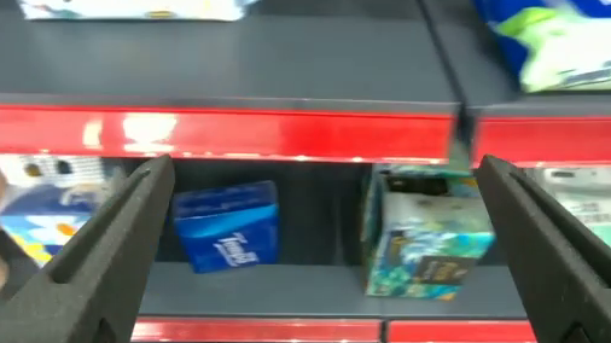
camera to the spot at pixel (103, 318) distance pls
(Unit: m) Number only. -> 0.077
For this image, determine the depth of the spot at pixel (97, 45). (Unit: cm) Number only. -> 36.6
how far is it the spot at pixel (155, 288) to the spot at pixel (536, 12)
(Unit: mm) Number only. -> 626
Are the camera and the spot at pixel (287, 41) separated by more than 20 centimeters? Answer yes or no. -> Yes.
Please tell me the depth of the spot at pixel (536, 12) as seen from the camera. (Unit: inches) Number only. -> 12.9
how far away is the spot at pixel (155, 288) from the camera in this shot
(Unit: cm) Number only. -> 64.8
